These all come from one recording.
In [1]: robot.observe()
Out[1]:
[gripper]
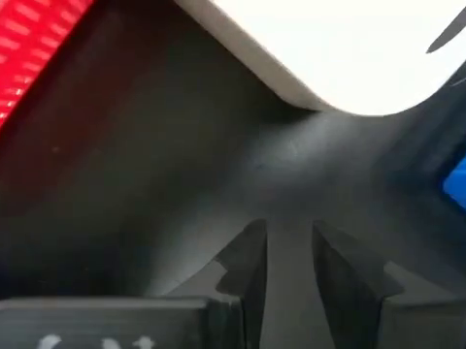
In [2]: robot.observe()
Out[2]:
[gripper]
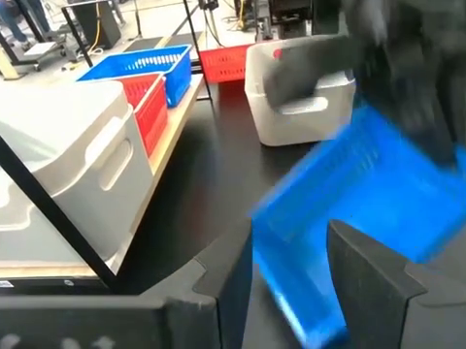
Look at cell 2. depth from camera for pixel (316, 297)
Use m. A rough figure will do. 0.21 metres
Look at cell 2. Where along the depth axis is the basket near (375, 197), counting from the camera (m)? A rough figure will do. 0.22 metres
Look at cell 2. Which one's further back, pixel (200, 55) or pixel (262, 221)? pixel (200, 55)
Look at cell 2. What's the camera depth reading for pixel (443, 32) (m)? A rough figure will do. 0.17 metres
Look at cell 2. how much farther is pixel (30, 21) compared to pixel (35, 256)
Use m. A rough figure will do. 3.22 metres
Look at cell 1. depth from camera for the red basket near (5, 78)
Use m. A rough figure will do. 0.15 metres
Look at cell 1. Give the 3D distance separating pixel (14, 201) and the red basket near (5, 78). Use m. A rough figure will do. 0.07 metres
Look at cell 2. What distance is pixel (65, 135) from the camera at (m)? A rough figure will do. 0.35 metres
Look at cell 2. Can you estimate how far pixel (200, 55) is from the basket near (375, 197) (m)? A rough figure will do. 0.45 metres
